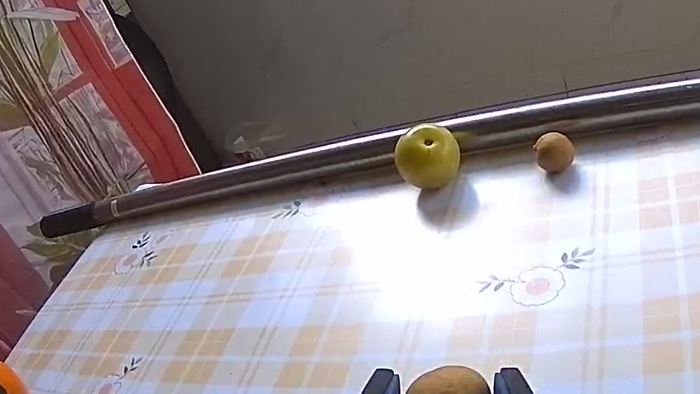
To make space for a caption beside the green-yellow round fruit at <425, 153>, away from the small brown fruit at <553, 149>, should the image be padded on the right or left edge? Answer: left
A speaker who always confuses left and right asks for 'the left one' of the small brown fruit at <553, 149> and the green-yellow round fruit at <425, 153> in this picture. Which do they actually want, the small brown fruit at <553, 149> or the green-yellow round fruit at <425, 153>? Answer: the small brown fruit
